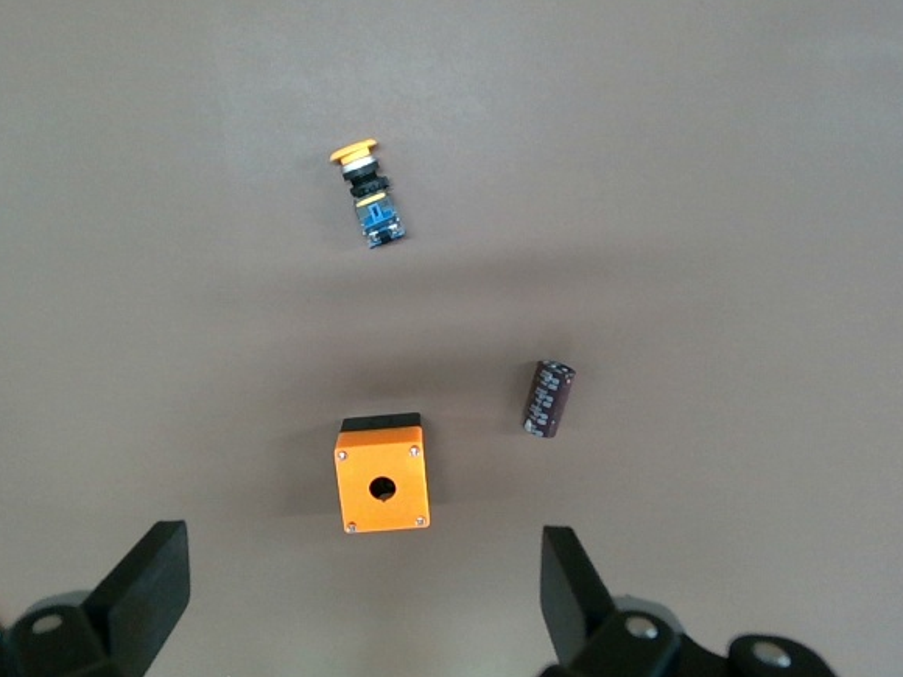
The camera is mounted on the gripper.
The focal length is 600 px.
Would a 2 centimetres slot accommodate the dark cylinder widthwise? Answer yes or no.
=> No.
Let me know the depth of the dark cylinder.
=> 51.3 centimetres.
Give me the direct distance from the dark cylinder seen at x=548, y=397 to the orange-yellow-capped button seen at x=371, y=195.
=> 22.5 centimetres.
